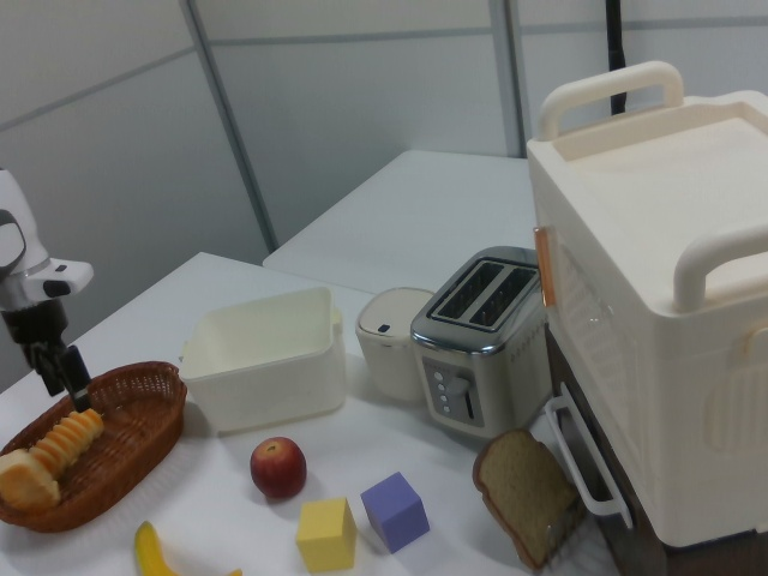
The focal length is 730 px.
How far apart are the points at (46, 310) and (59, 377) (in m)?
0.096
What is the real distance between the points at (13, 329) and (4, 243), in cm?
15.4
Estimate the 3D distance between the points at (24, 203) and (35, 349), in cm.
21.2
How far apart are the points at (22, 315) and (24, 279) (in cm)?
5.5
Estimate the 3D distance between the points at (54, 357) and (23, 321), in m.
0.064
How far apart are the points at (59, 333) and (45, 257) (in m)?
0.104
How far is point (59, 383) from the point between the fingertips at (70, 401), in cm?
4.5
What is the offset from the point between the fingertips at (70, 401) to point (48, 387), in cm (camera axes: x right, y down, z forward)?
-3.9, -1.9, 1.5
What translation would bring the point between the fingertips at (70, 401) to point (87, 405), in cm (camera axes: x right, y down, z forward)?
4.1, -0.1, -3.9
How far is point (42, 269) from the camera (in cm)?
96.0
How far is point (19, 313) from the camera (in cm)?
96.9
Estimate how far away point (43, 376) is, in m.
1.069
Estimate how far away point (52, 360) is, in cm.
99.8
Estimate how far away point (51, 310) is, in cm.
98.1
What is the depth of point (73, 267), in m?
0.983
